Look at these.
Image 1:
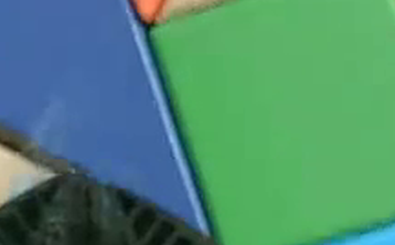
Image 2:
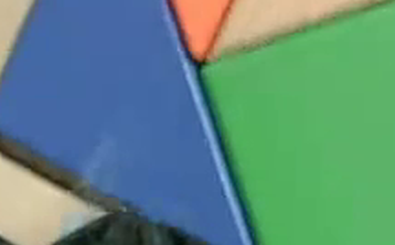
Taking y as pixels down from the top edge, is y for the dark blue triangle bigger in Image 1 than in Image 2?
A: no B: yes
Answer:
A
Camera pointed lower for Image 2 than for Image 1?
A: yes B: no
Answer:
B
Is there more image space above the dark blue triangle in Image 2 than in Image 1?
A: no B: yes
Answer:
B
